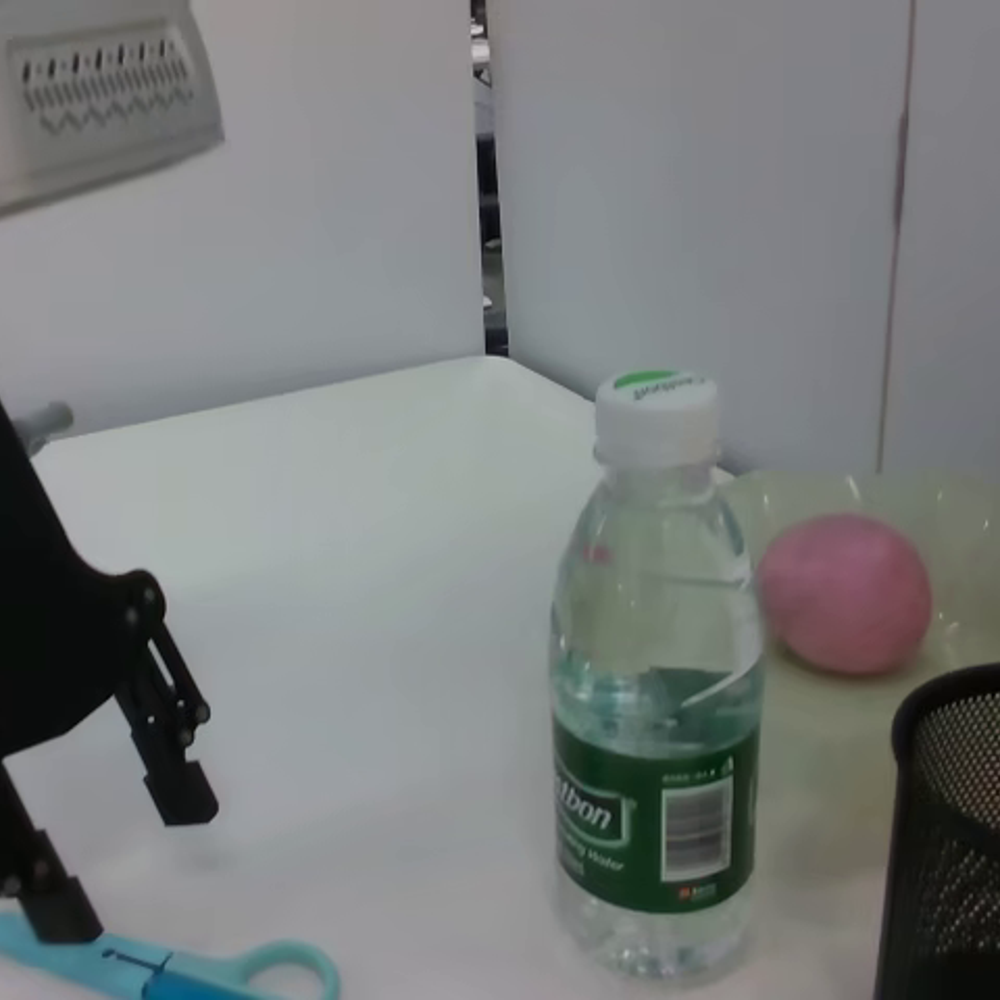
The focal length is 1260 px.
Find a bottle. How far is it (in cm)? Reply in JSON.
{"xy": [655, 619], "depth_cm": 33.7}
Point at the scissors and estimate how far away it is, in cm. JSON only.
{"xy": [117, 967], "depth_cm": 39.4}
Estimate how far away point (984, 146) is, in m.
0.517
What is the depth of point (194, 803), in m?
0.403
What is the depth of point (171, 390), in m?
0.901
